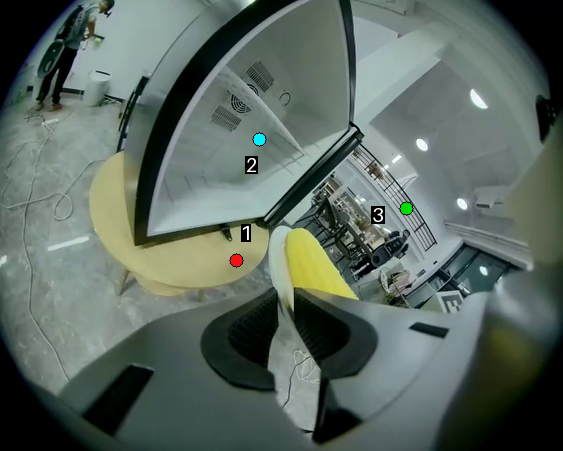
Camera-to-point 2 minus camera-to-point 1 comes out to 9 cm.
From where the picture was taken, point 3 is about 493 cm away.
